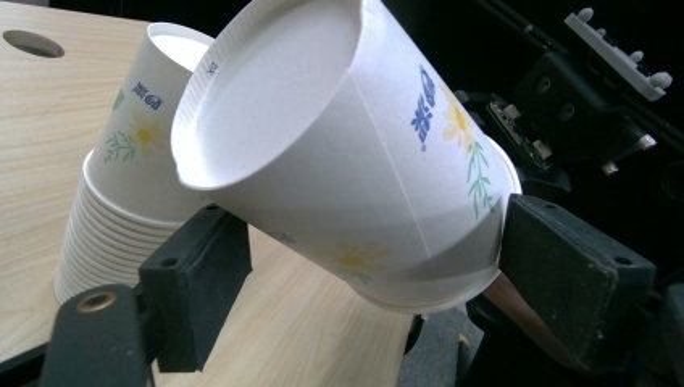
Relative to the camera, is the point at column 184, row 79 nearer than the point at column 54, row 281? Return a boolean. True
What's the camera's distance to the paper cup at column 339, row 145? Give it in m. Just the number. 0.067
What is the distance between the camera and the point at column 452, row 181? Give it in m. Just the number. 0.075
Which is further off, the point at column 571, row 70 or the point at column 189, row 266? point at column 571, row 70
